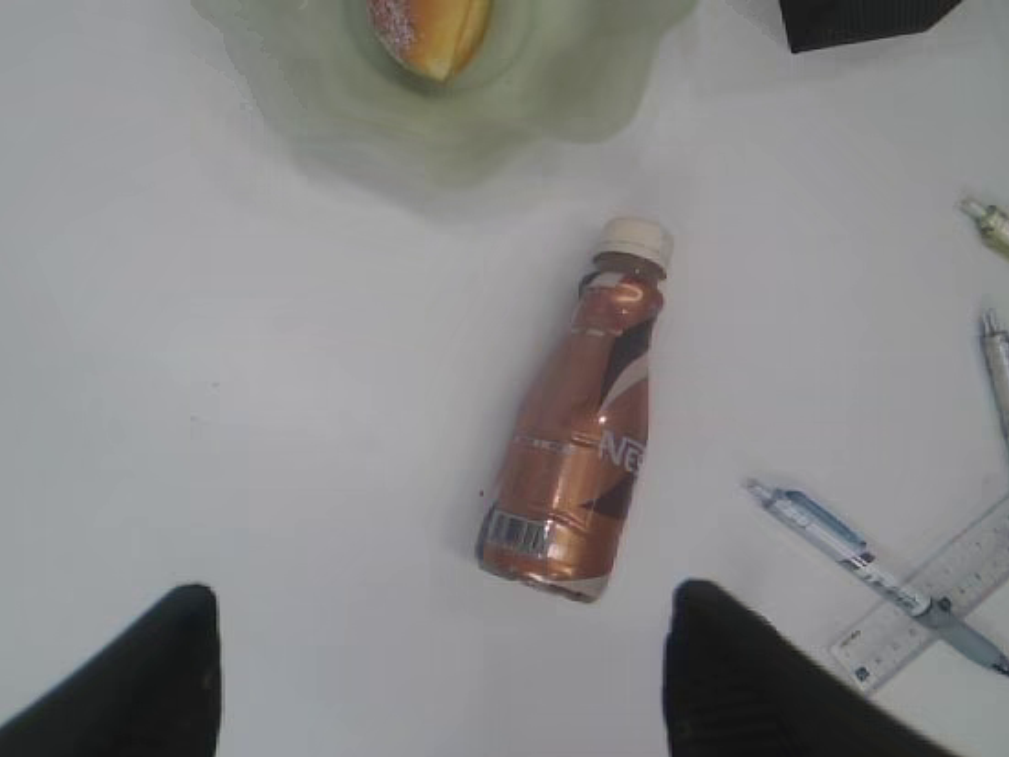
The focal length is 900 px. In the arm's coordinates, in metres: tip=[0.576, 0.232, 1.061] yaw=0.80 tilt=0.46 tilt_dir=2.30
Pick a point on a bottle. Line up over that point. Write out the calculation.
Bottle: at (553, 523)
Where the gripper would land: (412, 539)
Offset right in the image ~ 0.056 m
Offset up in the image ~ 0.010 m
Image right, in the arm's axes = (cos(yaw), sin(yaw)) = (cos(0.80), sin(0.80)) = (0.697, 0.717)
Image up, in the arm's axes = (-sin(yaw), cos(yaw)) = (-0.717, 0.697)
Move = offset right * image right + offset up * image up = 0.056 * (0.697, 0.717) + 0.010 * (-0.717, 0.697) = (0.032, 0.047) m
Goal = tip + move = (0.576, 0.232) + (0.032, 0.047) = (0.608, 0.279) m
Distance to move = sqrt(0.032**2 + 0.047**2) = 0.057 m
Already lined up (within 0.02 m)? 0.057 >= 0.02, so no
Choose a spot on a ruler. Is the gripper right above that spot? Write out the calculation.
Ruler: at (967, 569)
Where the gripper would land: (412, 539)
Offset right in the image ~ 0.253 m
Offset up in the image ~ -0.011 m
Image right, in the arm's axes = (cos(yaw), sin(yaw)) = (cos(0.80), sin(0.80)) = (0.697, 0.717)
Image up, in the arm's axes = (-sin(yaw), cos(yaw)) = (-0.717, 0.697)
Move = offset right * image right + offset up * image up = 0.253 * (0.697, 0.717) + (-0.011) * (-0.717, 0.697) = (0.184, 0.174) m
Goal = tip + move = (0.576, 0.232) + (0.184, 0.174) = (0.760, 0.406) m
Distance to move = sqrt(0.184**2 + 0.174**2) = 0.253 m
Lined up (within 0.02 m)? 0.253 >= 0.02, so no
